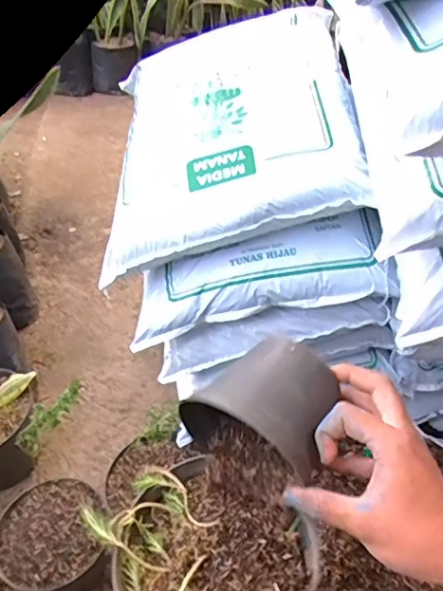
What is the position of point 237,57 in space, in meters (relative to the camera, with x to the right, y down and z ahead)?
(0.022, -0.316, 0.726)

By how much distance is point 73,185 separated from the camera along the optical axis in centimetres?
155.9

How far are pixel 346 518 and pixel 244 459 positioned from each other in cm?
11.6

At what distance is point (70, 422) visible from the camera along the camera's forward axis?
37.06 inches

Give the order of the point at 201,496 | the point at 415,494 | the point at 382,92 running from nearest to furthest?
the point at 415,494, the point at 201,496, the point at 382,92

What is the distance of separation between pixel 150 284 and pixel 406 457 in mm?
392

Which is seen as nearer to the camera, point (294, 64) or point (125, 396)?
point (294, 64)

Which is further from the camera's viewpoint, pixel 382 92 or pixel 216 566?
pixel 382 92

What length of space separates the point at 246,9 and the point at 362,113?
169.4 cm

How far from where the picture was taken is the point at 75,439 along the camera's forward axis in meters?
0.914

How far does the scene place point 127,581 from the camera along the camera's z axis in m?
0.440

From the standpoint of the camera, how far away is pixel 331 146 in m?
0.585

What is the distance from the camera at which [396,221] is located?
475mm

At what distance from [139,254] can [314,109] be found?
26.0 centimetres

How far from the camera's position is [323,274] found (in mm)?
608

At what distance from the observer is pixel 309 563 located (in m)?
0.441

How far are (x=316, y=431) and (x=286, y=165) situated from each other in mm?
302

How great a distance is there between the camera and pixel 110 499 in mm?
712

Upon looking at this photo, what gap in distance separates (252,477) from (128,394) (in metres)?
0.558

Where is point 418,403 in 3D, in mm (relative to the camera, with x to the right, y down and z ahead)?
(294, 161, 795)

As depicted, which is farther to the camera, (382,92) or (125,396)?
(125,396)

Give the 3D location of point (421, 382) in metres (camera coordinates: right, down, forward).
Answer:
(0.283, 0.123, 0.756)

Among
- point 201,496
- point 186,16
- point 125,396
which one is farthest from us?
point 186,16
